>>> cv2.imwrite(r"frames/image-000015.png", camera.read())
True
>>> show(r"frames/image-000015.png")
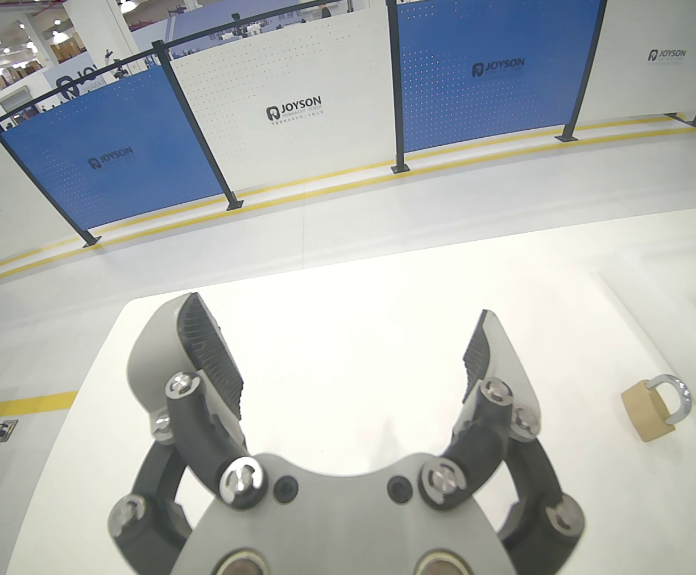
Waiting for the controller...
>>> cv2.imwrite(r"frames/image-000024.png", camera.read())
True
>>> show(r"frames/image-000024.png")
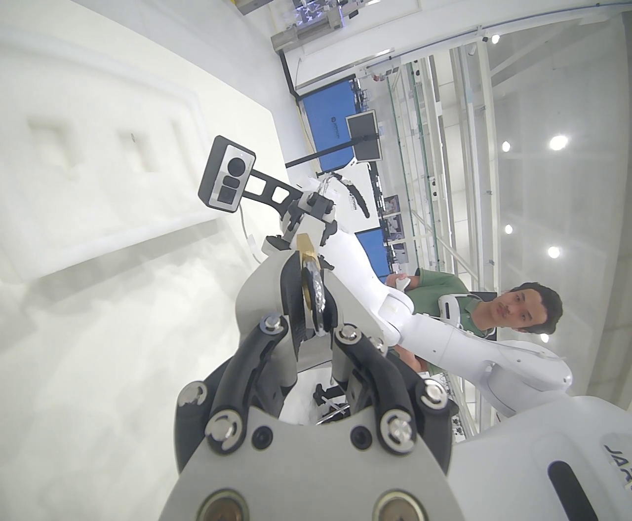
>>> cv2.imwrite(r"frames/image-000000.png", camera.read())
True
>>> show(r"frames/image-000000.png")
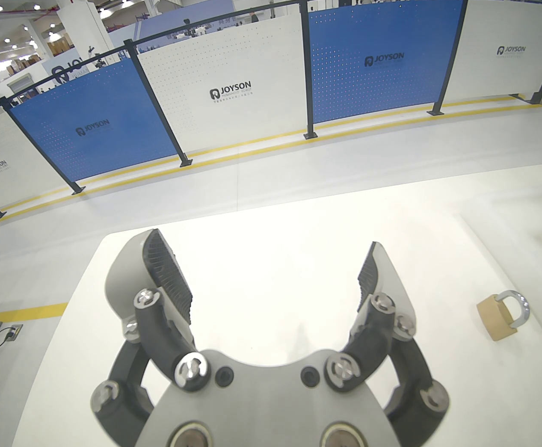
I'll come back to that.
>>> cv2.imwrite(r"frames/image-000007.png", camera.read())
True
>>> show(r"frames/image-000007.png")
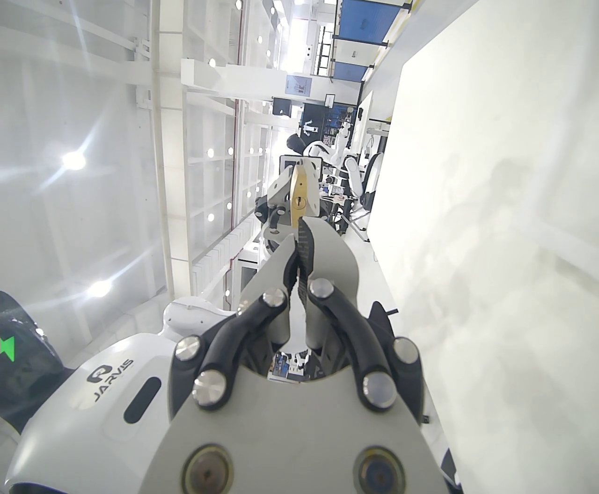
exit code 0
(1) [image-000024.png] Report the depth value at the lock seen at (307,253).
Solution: 0.13 m
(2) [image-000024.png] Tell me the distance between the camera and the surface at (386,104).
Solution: 4.09 m
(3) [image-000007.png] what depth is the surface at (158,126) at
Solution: 3.35 m
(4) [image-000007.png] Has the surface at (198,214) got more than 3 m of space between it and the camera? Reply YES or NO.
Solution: YES
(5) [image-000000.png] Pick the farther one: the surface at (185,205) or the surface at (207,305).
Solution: the surface at (185,205)
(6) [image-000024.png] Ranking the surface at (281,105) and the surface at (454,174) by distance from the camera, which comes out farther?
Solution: the surface at (454,174)
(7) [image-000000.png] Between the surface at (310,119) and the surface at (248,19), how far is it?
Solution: 1.04 m
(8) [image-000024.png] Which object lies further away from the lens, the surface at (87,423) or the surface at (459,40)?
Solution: the surface at (459,40)
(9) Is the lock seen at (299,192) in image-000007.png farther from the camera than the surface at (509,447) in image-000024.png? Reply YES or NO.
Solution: NO
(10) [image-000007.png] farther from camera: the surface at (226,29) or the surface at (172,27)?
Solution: the surface at (226,29)
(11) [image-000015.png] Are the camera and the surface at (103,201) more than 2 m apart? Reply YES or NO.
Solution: YES
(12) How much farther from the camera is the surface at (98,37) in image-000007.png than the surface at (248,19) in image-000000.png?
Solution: 0.68 m
